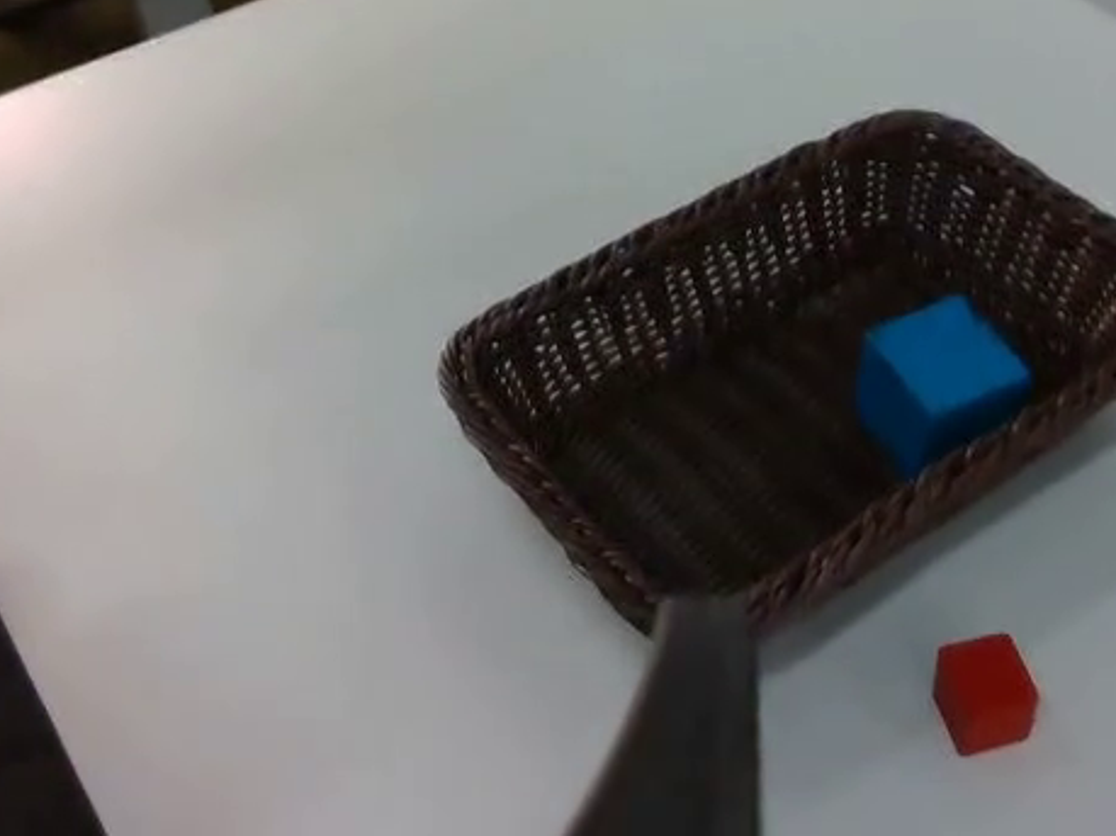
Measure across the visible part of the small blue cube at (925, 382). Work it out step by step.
Physical size ≈ 6.8 cm
Edges: (864, 419), (999, 339)
Apparent size = sqrt((999 - 864)^2 + (419 - 339)^2) = 157 px
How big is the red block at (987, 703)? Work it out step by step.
Physical size ≈ 3.8 cm
Edges: (971, 641), (999, 744)
Apparent size = sqrt((999 - 971)^2 + (744 - 641)^2) = 107 px
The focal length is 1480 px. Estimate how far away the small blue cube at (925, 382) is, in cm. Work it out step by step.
Depth = focal length * physical size / apparent size = 1480 * 6.8 / 157 = 64.1 cm
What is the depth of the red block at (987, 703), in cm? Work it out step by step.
Depth = focal length * physical size / apparent size = 1480 * 3.8 / 107 = 52.6 cm
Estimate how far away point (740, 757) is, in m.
0.09
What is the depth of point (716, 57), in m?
0.88
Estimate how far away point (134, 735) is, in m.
0.57
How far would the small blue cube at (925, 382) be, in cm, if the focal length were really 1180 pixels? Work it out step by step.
Depth = focal length * physical size / apparent size = 1180 * 6.8 / 157 = 51.1 cm
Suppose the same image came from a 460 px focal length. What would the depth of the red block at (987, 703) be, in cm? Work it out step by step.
Depth = focal length * physical size / apparent size = 460 * 3.8 / 107 = 16.3 cm
